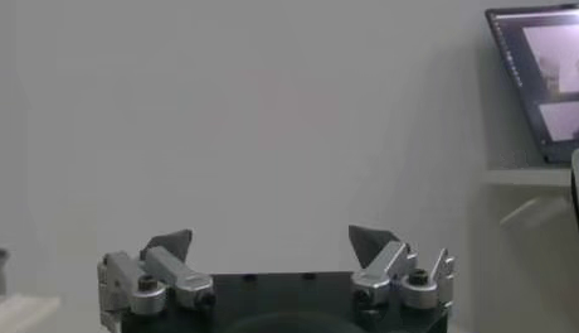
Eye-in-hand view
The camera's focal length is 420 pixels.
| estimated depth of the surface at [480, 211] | 68.3 centimetres |
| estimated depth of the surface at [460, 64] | 67.7 centimetres |
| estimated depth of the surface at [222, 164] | 59.9 centimetres |
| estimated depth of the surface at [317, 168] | 62.8 centimetres |
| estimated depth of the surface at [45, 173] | 55.4 centimetres |
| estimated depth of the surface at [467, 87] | 68.0 centimetres |
